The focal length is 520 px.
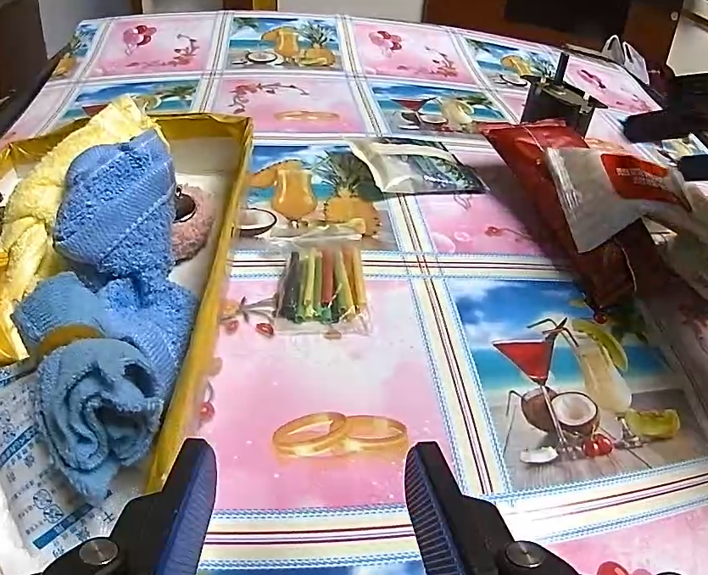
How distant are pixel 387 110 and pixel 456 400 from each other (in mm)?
303

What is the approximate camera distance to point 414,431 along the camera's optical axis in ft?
0.685

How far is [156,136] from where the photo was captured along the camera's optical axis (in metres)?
0.229

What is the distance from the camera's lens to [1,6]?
1.064m

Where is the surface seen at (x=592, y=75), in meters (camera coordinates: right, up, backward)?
(0.335, 0.299, -0.636)

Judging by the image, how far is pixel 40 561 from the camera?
0.458 feet

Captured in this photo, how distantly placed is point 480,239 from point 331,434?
16.6cm

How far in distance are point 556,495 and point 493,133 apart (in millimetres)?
247

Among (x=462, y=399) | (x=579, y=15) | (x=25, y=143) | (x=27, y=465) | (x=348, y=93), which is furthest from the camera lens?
(x=579, y=15)

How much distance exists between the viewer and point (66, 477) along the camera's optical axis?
13.5cm

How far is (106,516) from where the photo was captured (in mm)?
154

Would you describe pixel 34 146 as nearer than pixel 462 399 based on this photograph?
No

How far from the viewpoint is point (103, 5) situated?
1.388 meters

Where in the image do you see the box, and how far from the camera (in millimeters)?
(222,252), 204 millimeters

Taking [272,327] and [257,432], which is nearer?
[257,432]

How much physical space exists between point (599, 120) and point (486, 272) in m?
0.354

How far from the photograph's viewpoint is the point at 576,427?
21.8 centimetres

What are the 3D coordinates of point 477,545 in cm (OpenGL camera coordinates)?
(2.2, -4.3, -7.9)
